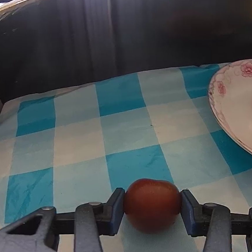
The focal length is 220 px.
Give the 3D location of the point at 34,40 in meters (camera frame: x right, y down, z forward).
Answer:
(-0.115, -0.106, 0.236)

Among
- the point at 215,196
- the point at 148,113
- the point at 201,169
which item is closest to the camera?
the point at 215,196

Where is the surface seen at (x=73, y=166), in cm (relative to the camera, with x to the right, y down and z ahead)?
(-5.3, 4.0, 21.1)

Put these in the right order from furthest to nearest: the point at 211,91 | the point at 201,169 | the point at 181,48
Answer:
the point at 181,48, the point at 211,91, the point at 201,169

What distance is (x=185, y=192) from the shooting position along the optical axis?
0.13 m

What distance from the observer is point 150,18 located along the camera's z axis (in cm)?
23.6

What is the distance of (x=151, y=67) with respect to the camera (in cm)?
28.6

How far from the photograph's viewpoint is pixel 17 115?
26.8 cm

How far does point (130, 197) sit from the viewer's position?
13.2 centimetres

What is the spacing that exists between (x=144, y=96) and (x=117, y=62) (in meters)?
0.06

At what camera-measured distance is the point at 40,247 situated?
2.45 inches

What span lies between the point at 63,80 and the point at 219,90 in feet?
0.66

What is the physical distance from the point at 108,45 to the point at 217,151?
17.7 centimetres

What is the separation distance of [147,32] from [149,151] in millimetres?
147

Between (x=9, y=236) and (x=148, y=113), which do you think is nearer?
(x=9, y=236)

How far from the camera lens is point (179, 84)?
0.873 feet

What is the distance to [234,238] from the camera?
0.14 m

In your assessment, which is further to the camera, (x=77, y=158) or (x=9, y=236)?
(x=77, y=158)

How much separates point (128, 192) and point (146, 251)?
0.178ft

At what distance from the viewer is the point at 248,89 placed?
0.24 metres

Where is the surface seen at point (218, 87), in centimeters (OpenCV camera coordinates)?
(10.3, -4.5, 22.7)

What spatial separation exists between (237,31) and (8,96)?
1.118 feet

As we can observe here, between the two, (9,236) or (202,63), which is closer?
(9,236)
